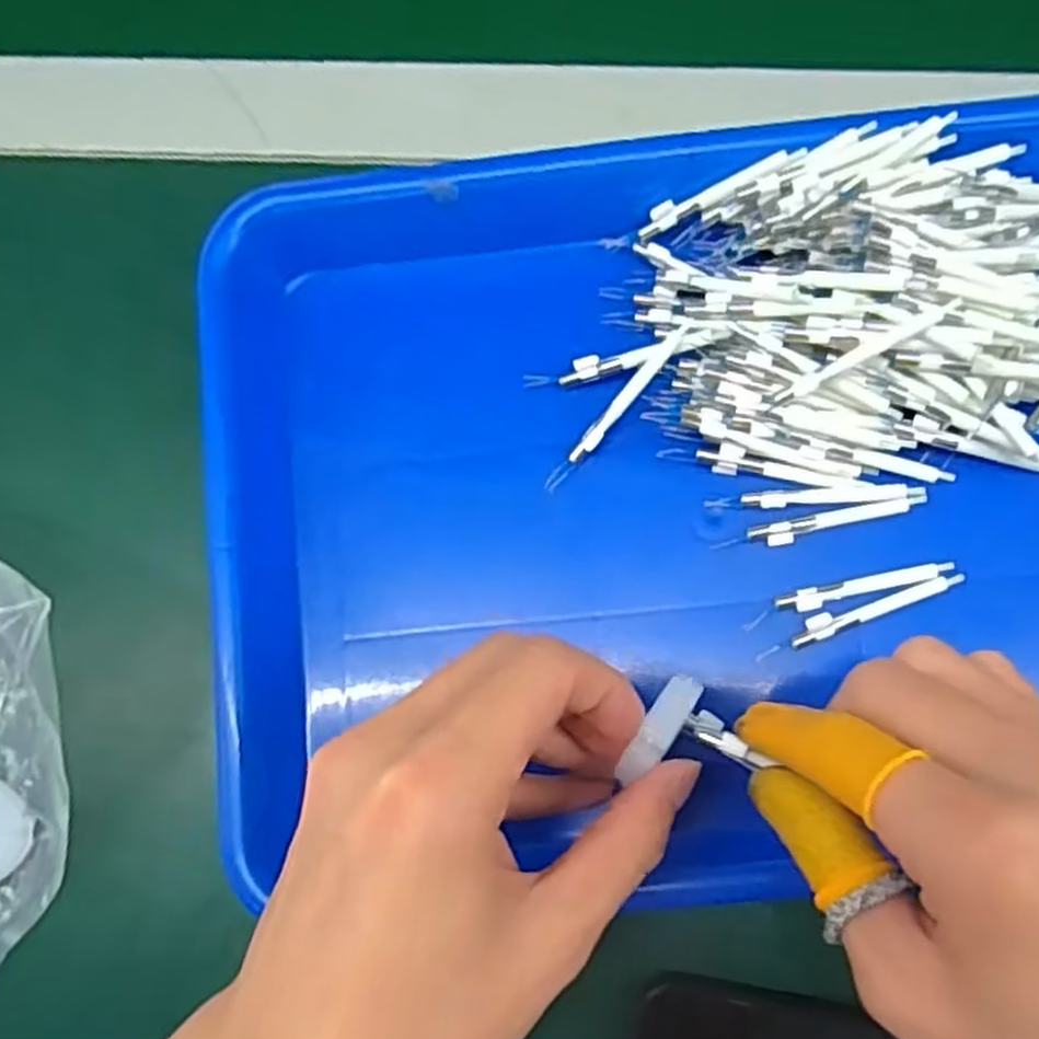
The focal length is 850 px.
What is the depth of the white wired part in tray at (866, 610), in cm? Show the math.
Edges: (792, 636), (964, 578)
Actual span ≈ 6.0 cm
Span in the image = √((964 - 792)² + (636 - 578)²) = 182 px
Depth = focal length · actual span / span in the image = 850 · 6.0 / 182 = 28.0 cm
